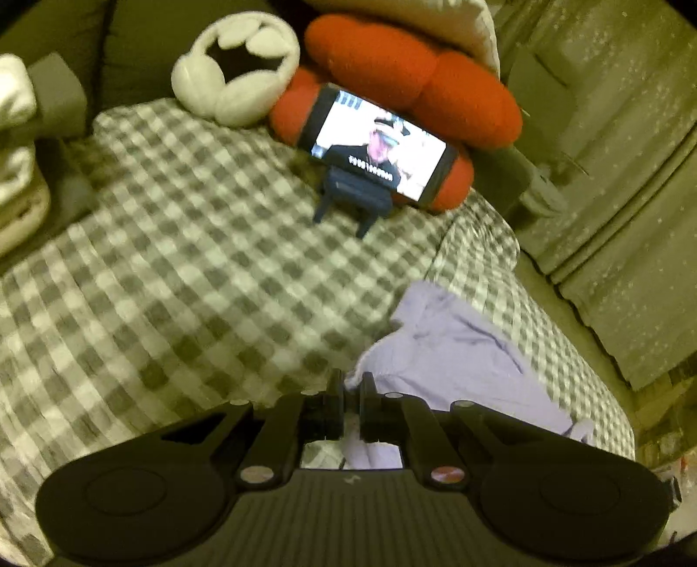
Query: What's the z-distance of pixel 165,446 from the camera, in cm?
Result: Approximately 6.3 cm.
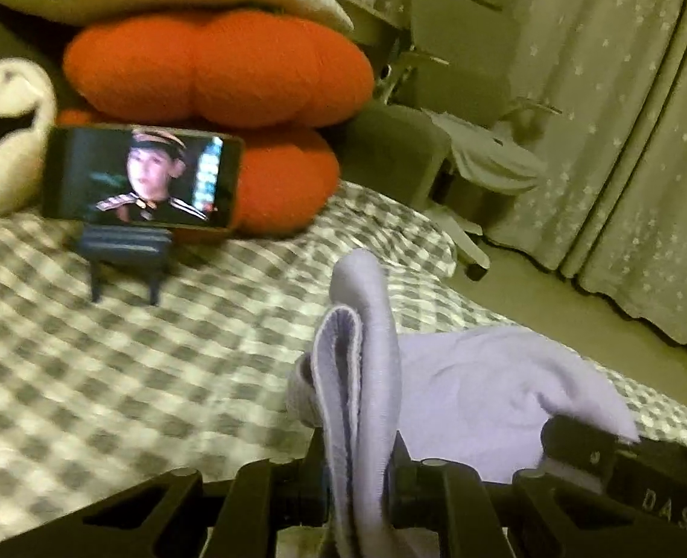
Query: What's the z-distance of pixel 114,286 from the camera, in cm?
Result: Approximately 34.9 cm.
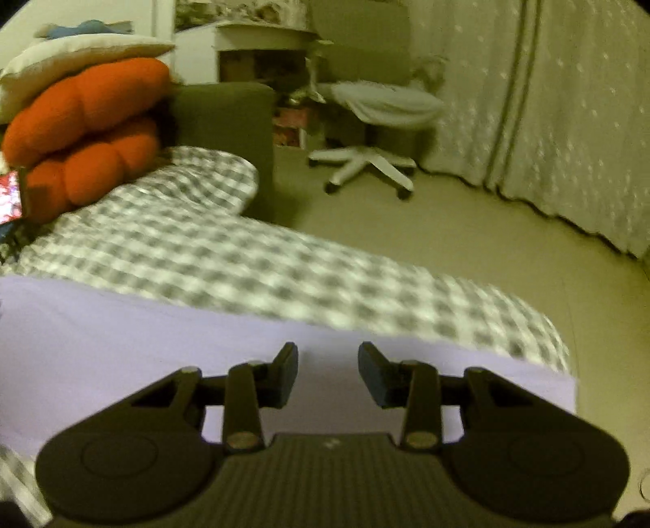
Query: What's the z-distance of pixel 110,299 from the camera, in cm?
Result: Approximately 21.6 cm.
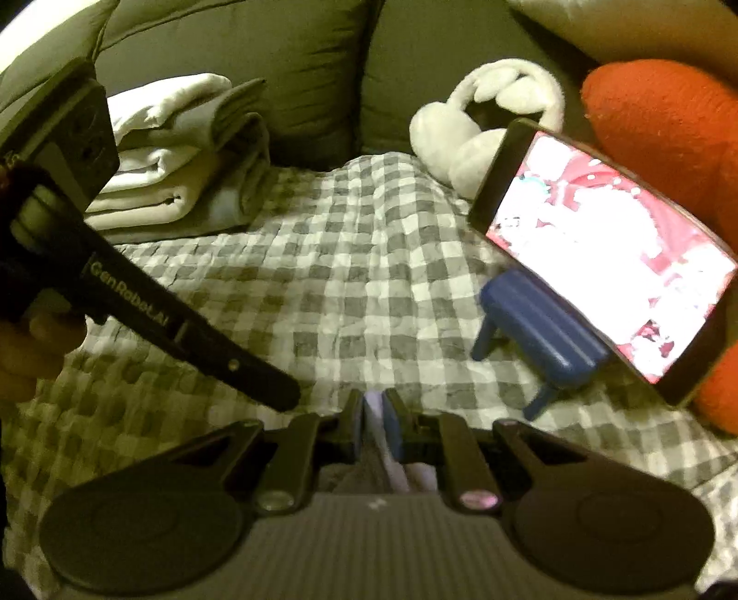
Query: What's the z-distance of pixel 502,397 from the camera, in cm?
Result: Approximately 19.0 cm.
